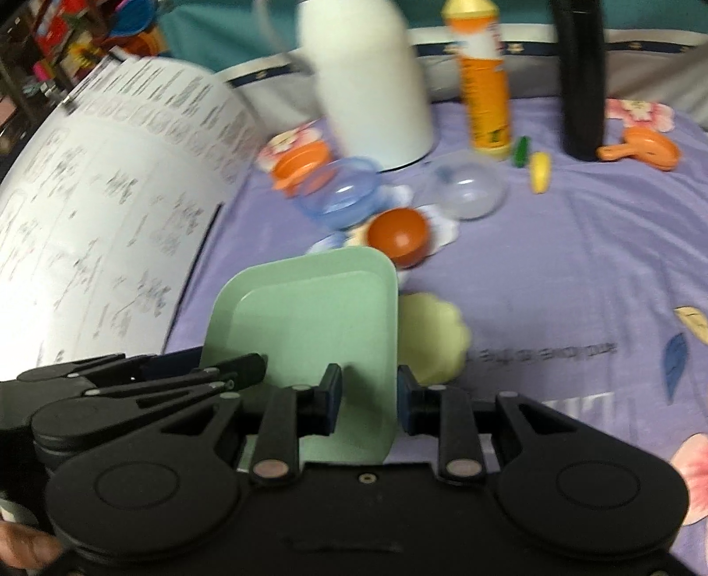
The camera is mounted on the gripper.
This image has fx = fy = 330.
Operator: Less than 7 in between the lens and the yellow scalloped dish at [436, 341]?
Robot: no
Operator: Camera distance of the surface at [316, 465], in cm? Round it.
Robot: 6 cm
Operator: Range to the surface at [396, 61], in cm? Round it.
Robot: 32 cm
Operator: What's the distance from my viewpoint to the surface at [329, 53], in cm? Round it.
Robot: 30 cm
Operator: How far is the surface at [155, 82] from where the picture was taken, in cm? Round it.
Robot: 41 cm
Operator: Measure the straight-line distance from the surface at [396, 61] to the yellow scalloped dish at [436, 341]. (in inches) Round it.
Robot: 13 in
